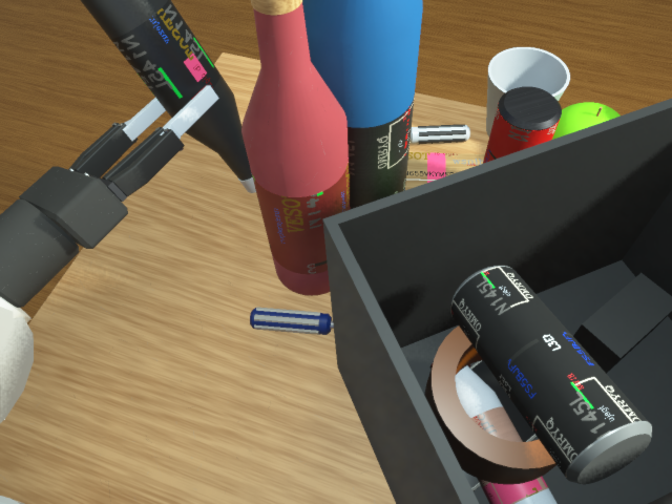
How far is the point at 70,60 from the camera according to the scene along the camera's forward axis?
178.8 cm

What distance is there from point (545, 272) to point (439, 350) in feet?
0.510

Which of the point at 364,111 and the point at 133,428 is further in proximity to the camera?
the point at 133,428

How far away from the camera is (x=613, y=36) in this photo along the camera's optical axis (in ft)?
5.730

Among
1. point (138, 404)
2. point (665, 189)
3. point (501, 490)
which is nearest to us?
point (501, 490)

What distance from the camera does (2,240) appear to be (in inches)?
16.56

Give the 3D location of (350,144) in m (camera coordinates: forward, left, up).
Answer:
(0.464, -0.012, 0.088)

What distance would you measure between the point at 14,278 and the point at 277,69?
0.253 m

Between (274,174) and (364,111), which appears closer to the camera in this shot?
(274,174)

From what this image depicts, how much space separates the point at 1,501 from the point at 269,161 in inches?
12.59

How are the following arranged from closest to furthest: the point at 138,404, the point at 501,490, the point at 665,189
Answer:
the point at 501,490, the point at 665,189, the point at 138,404

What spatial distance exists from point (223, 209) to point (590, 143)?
377 mm

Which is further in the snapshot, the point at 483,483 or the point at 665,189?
the point at 665,189

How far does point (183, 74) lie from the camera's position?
0.481m

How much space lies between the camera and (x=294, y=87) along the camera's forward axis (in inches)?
14.13

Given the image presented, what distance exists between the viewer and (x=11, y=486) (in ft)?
1.502

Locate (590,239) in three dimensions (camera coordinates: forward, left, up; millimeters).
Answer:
(477, -214, 10)

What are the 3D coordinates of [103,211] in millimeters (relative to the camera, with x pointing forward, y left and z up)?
(437, 179, 31)

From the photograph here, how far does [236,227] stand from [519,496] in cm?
36.1

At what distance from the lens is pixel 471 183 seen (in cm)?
33.6

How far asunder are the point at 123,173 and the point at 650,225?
44.4 centimetres

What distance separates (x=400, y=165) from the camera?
50.7 centimetres

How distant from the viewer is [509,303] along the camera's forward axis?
352 mm
